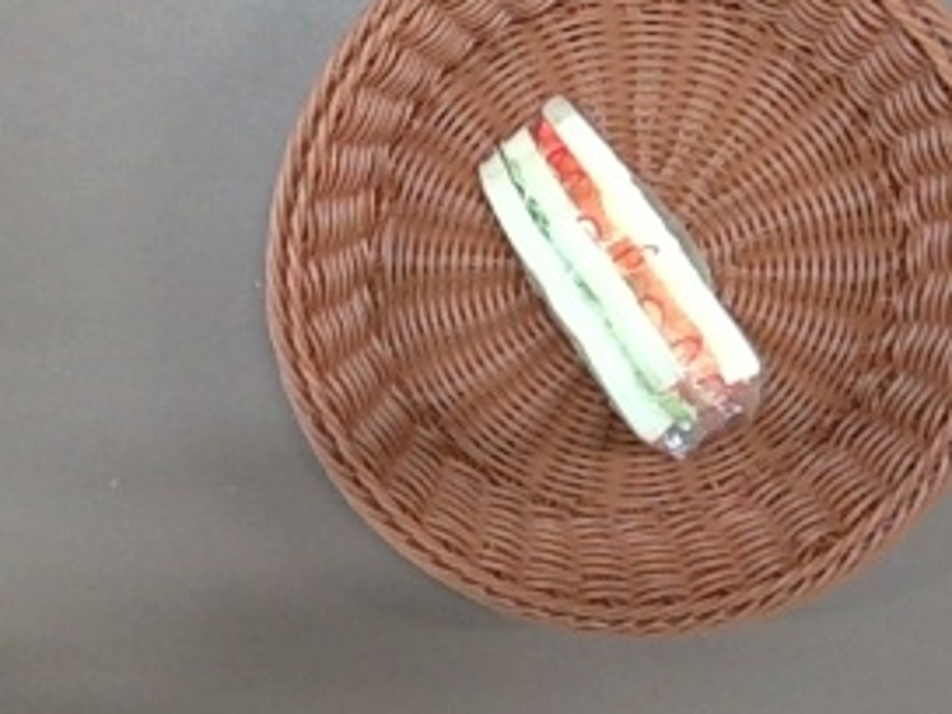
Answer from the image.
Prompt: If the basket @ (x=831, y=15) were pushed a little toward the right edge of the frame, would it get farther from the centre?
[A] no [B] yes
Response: B

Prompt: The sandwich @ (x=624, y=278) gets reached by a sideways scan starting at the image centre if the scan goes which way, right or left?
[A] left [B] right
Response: B

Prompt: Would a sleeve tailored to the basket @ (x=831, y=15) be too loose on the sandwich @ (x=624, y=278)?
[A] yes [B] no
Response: A

